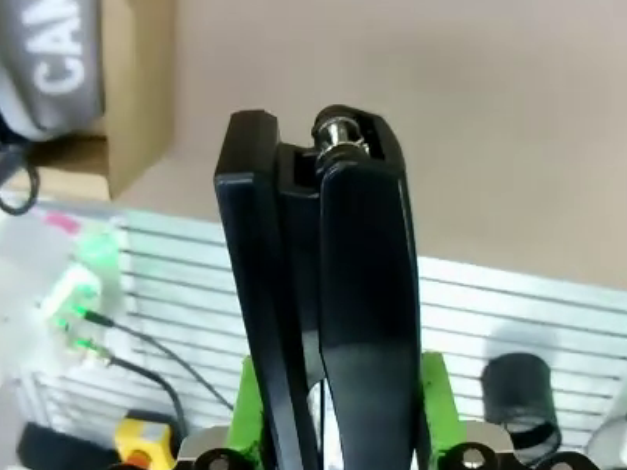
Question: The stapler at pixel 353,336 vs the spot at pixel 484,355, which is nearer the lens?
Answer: the stapler at pixel 353,336

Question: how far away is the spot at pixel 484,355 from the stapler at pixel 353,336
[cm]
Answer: 52.9cm

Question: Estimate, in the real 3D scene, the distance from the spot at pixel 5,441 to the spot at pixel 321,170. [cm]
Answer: 294.7cm

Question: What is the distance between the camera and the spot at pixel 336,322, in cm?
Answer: 10.7cm

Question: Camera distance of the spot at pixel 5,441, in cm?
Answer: 239.7cm

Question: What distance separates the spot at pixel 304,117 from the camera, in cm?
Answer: 35.5cm

